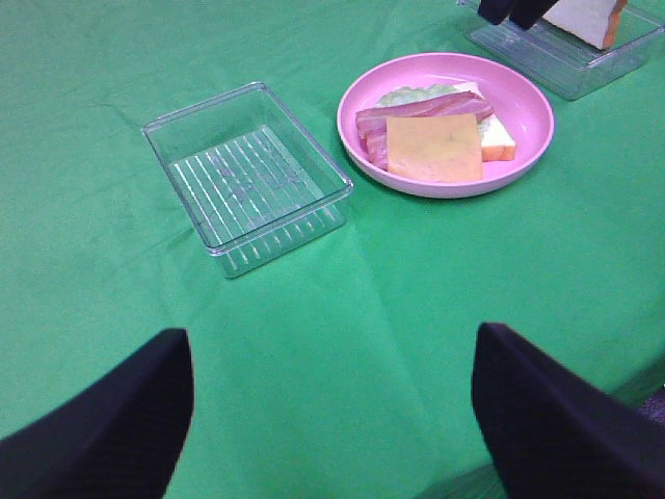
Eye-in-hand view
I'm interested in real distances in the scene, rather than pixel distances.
| d(the point at [324, 140], the point at [31, 151]) | 12.8 in |
| closest between the point at [324, 140] and the point at [38, 288] | The point at [38, 288] |
| line length the point at [38, 288] to the point at [228, 397] | 8.1 in |
| less depth (the point at [15, 193] vs the point at [432, 254]) | The point at [432, 254] |
